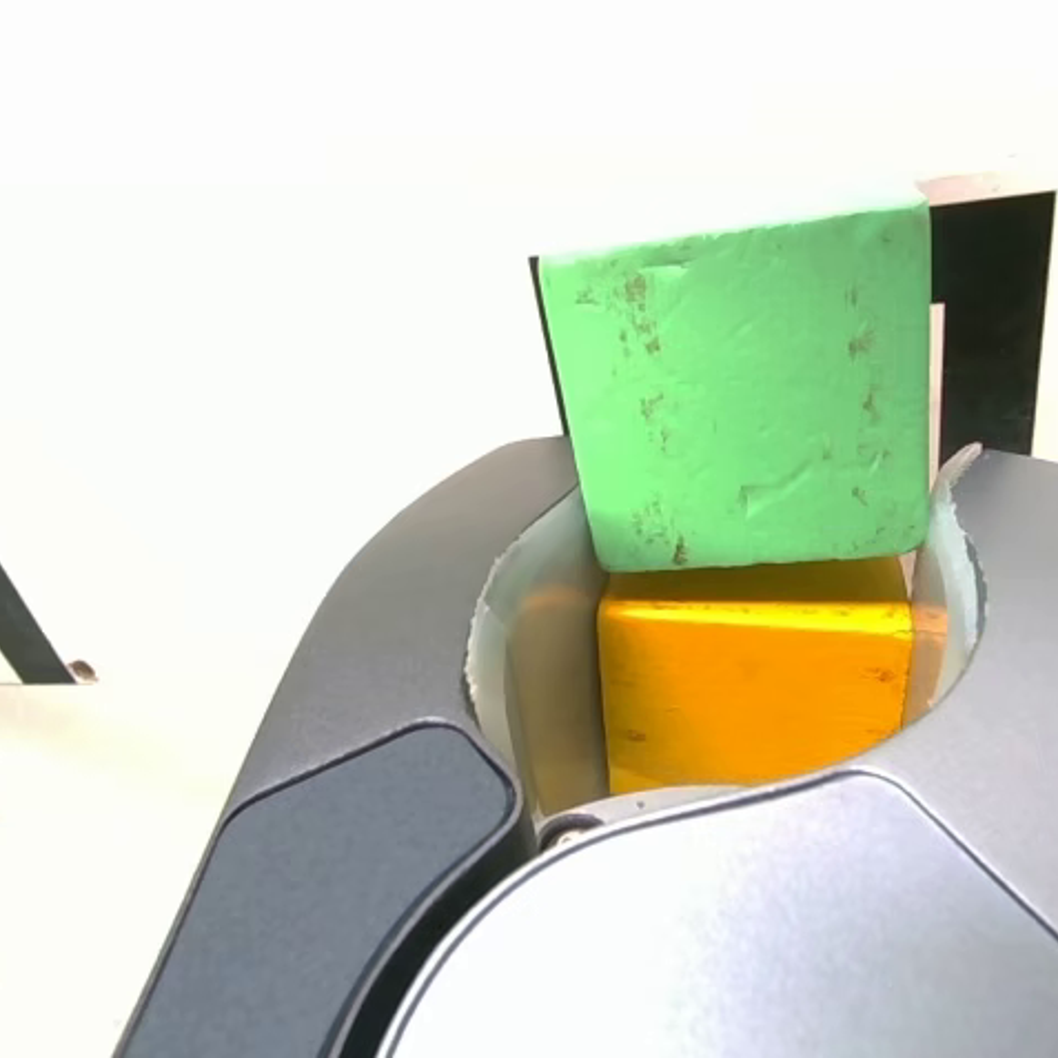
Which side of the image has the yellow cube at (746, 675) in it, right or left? right
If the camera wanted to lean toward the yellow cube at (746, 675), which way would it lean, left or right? right
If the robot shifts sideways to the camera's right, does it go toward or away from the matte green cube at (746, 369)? toward
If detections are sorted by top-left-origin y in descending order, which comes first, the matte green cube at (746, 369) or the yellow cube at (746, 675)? the yellow cube
